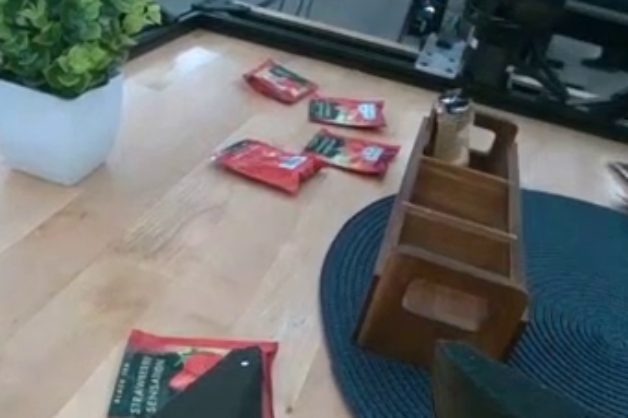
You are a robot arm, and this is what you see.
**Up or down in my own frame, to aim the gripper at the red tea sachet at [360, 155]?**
down

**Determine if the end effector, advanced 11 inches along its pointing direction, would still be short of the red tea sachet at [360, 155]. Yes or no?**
yes

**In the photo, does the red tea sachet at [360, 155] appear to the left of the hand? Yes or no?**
no

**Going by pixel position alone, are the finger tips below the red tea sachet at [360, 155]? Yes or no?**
yes

